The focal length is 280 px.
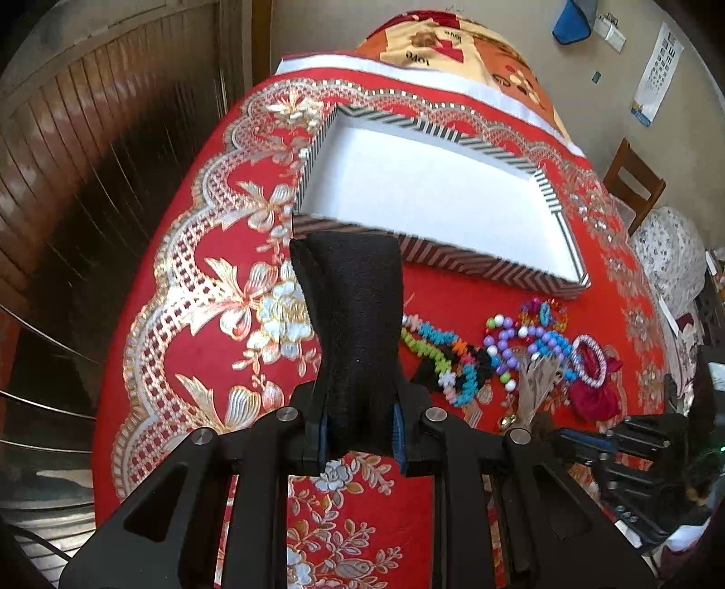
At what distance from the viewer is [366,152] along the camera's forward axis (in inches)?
12.41

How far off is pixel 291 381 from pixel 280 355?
2.1 cm

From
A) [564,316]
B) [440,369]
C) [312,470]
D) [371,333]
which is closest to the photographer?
[312,470]

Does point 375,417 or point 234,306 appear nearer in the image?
point 375,417

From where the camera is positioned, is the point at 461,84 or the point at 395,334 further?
the point at 461,84

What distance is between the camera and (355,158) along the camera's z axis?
0.306 meters

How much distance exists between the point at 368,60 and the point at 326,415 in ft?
1.783

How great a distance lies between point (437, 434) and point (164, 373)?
198 mm

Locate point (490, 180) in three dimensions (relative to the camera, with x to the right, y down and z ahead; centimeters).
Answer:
(18.5, -16.6, 34.0)

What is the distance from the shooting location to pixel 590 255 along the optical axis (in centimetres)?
32.8

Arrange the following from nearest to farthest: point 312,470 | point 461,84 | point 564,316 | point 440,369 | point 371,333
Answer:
point 312,470 < point 371,333 < point 440,369 < point 564,316 < point 461,84

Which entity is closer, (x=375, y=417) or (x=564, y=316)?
(x=375, y=417)

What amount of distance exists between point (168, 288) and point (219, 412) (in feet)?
0.377

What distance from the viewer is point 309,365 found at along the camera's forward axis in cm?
19.4

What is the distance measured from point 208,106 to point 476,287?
24.48 inches

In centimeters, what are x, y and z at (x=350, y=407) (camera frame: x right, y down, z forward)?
(-0.3, 3.5, 8.3)

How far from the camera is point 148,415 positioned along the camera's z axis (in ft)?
0.498

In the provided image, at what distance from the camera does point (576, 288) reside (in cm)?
24.2

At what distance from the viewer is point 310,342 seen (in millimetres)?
202

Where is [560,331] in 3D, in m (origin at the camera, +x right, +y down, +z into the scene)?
(0.218, 0.038, 0.244)

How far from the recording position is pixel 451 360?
196 mm

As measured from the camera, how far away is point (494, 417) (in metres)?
0.196
